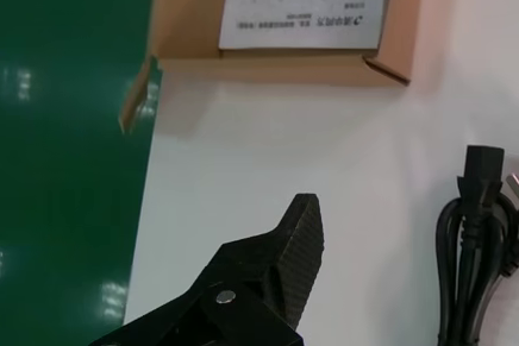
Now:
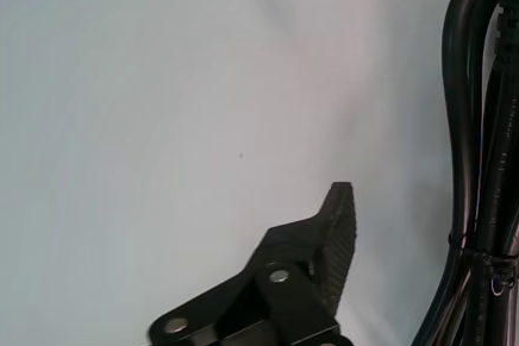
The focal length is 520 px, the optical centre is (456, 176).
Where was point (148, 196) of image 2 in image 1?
hidden
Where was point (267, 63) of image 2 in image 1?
[342, 233]
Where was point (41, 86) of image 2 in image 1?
[200, 239]
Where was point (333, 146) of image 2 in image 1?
[375, 283]
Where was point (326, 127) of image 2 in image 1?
[372, 271]
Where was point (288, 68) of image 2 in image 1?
[354, 237]
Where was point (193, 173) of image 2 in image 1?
hidden
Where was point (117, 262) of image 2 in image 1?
out of view
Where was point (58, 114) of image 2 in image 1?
hidden
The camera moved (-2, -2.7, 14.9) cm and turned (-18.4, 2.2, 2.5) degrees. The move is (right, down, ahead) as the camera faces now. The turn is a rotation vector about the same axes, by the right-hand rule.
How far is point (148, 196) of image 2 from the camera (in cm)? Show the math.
In image 1: hidden, so can't triangulate
Depth by eye ≈ 24.3 cm
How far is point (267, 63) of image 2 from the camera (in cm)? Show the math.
In image 1: (342, 233)
Lens distortion: small
Corrected for the turn = (342, 233) rotated by (18.4, -2.2, -2.5) degrees = (318, 69)
Disparity in x = 318 − 267 = 51 px
Pixels from centre = 318 − 456 = -138 px
Depth = (focal length × move right − pixels from centre × move ahead) / disparity = (520 × (-2) − (-138) × 14.9) / 51 = (-1040 − (-2056.2)) / 51 = 1016.2 / 51 = 19.9 cm
